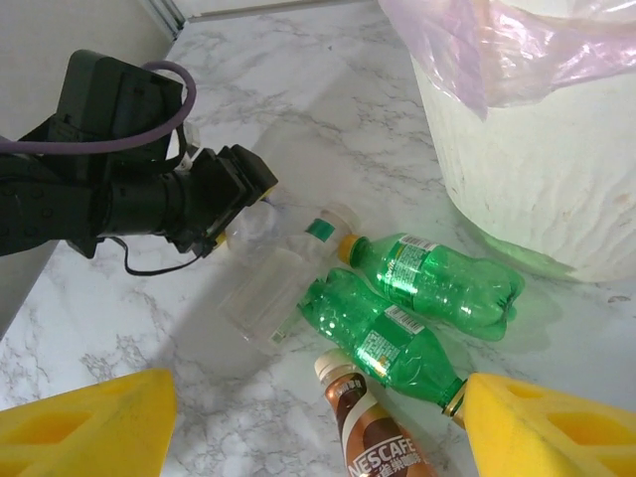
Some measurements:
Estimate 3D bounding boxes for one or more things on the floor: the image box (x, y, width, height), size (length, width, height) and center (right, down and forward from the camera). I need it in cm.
- green plastic bottle: [339, 234, 186, 107], [15.5, 5.6, 6.0], [8.7, 3.7, 33.8] cm

